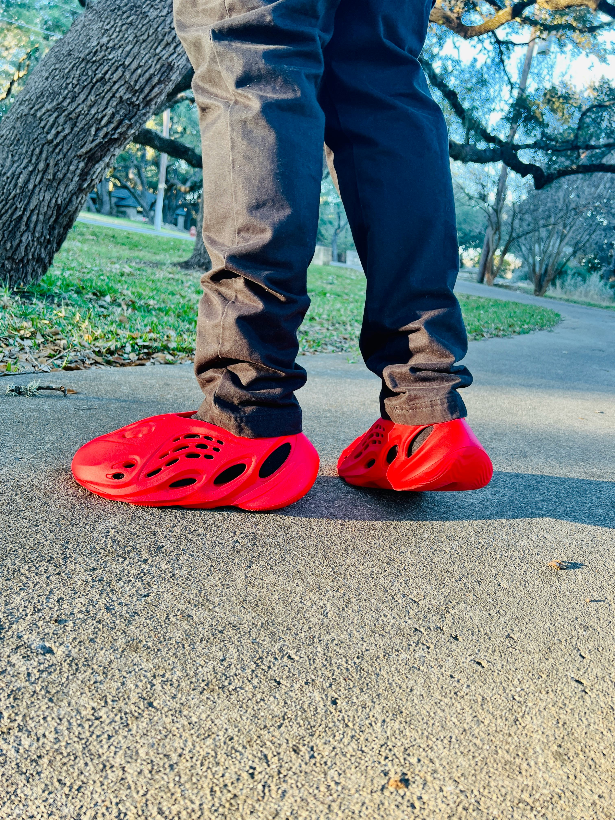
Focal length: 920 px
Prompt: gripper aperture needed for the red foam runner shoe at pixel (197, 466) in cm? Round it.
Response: 11 cm

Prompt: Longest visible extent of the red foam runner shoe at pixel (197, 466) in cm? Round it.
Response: 29 cm

